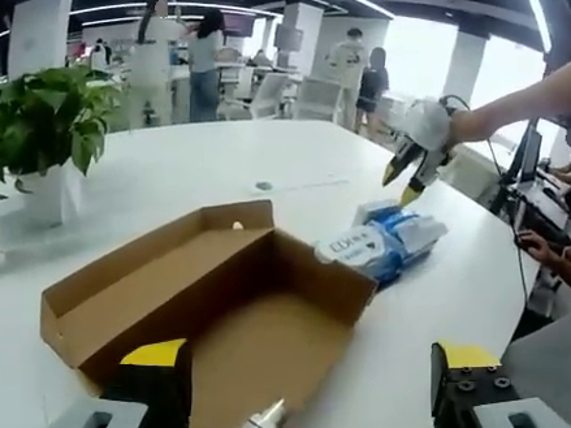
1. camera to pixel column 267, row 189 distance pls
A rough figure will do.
About 64cm from the camera.
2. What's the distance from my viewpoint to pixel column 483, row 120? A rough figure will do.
Around 33cm.
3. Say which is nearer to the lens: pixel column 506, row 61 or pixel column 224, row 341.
Pixel column 224, row 341 is in front.
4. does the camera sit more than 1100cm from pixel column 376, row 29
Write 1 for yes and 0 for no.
0
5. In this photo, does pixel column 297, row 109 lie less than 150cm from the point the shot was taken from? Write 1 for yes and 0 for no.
0
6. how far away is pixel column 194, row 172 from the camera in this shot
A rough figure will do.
About 66cm.
